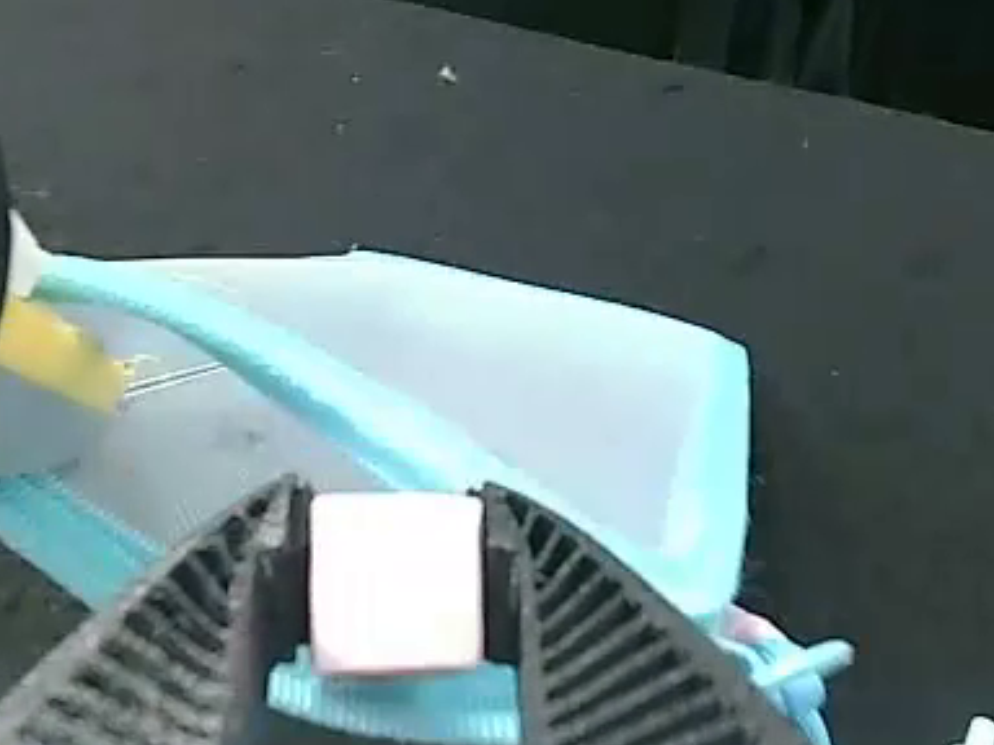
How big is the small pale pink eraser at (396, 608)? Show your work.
Physical size ≈ 1.9 cm
Edges: (396, 492), (396, 673)
Size in the image = 673 - 492 = 181 px
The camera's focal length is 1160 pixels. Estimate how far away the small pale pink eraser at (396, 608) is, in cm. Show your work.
Distance = focal length · physical size / size in the image = 1160 · 1.9 / 181 = 12.2 cm
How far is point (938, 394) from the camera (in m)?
0.334
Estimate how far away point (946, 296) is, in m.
0.366
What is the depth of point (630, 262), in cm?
37.9
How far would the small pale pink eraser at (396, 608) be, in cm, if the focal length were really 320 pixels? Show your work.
Distance = focal length · physical size / size in the image = 320 · 1.9 / 181 = 3.4 cm
